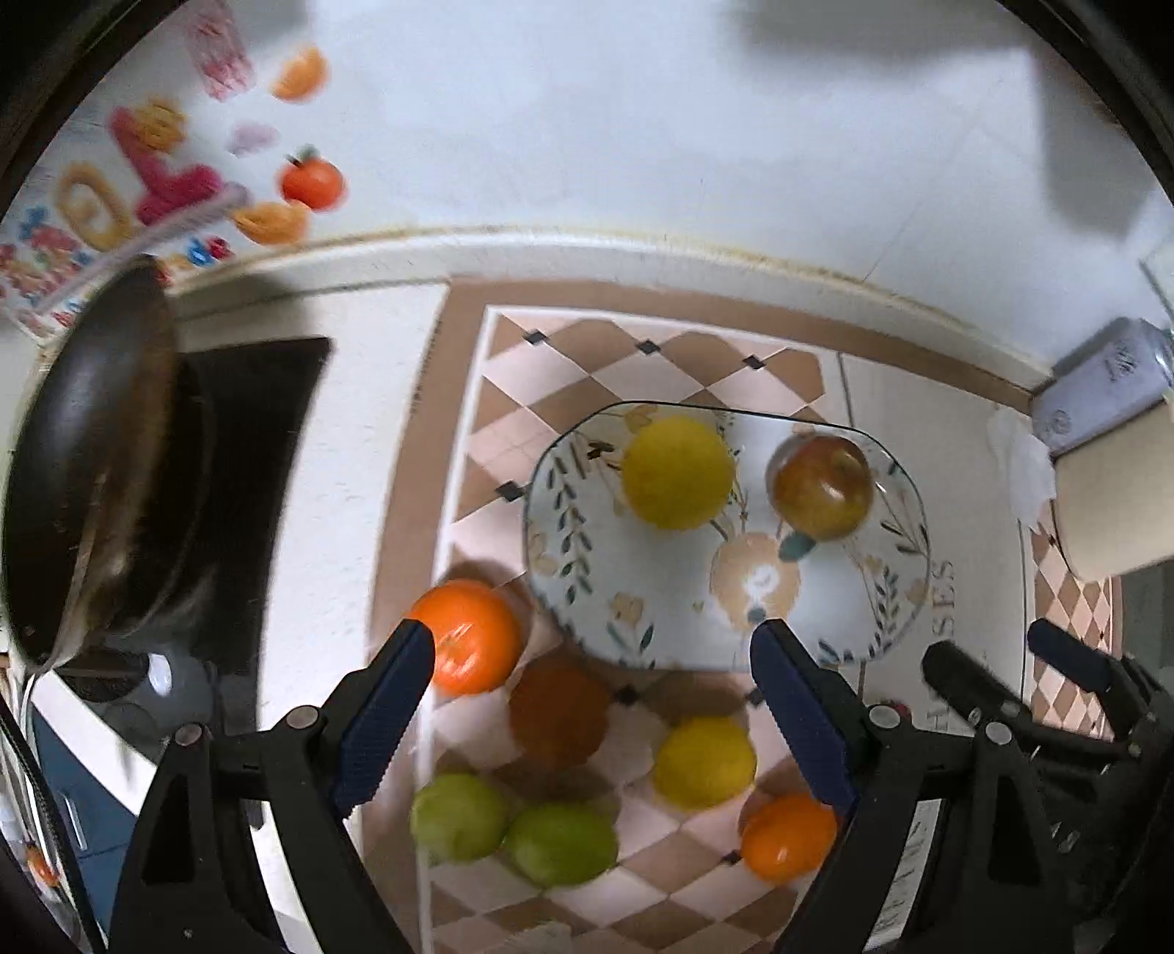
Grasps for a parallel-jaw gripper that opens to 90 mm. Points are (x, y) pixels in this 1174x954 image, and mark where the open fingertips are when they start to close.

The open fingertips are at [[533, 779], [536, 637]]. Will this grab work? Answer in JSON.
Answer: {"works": true}

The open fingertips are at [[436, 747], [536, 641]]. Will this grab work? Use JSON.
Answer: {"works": false, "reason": "slips"}

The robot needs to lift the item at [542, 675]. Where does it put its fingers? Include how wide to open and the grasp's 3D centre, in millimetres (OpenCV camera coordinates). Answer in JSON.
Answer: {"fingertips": [[492, 698], [626, 723]], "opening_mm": 75, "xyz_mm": [-17, 117, 227]}

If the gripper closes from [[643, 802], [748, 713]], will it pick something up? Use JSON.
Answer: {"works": true}

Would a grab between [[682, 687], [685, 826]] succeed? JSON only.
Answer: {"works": true}

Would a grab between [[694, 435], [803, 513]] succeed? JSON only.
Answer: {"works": false, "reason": "finger_hits_object"}

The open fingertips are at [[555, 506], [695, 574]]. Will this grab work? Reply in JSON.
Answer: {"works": false, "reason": "misses"}

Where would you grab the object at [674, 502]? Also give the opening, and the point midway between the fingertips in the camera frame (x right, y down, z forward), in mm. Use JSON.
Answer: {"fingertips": [[613, 443], [732, 522]], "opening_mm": 82, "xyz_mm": [46, -9, 251]}

